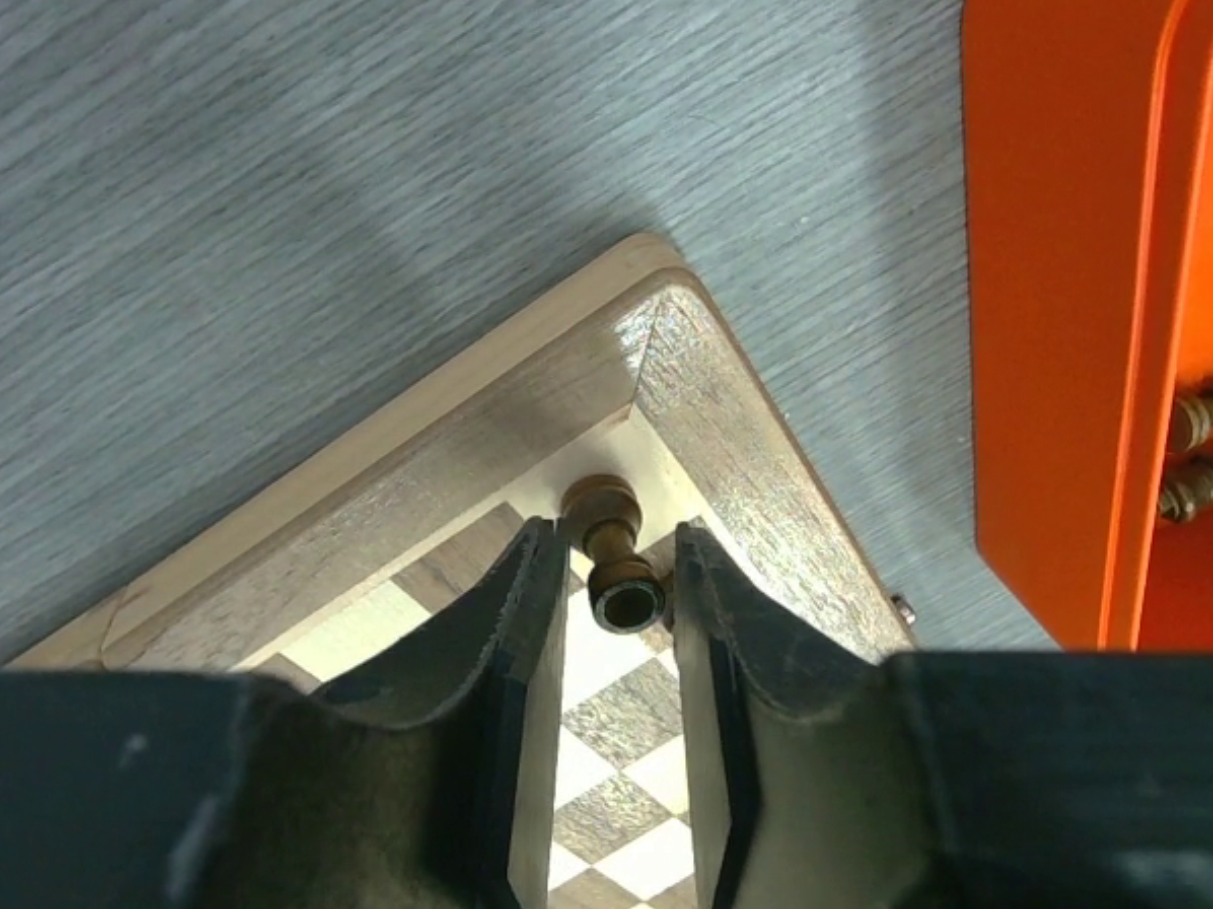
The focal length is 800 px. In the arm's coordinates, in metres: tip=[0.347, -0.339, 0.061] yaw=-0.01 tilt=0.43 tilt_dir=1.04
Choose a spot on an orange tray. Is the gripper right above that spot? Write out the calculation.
Orange tray: pixel (1126, 65)
Where the gripper would land: (620, 531)
Offset right in the picture ≈ 0.078 m
Offset up in the picture ≈ 0.080 m
Picture right, in the arm's axes = (cos(yaw), sin(yaw)) = (cos(-0.01), sin(-0.01)) = (1.000, -0.010)
Picture up, in the arm's axes = (-sin(yaw), cos(yaw)) = (0.010, 1.000)
Move = offset right × picture right + offset up × picture up = 0.078 × (1.000, -0.010) + 0.080 × (0.010, 1.000) = (0.079, 0.079) m
New position = tip + move = (0.347, -0.339) + (0.079, 0.079) = (0.426, -0.260) m
Length of the move = √(0.079² + 0.079²) = 0.112 m
Lined up (within 0.02 m)? 0.112 ≥ 0.02, so no
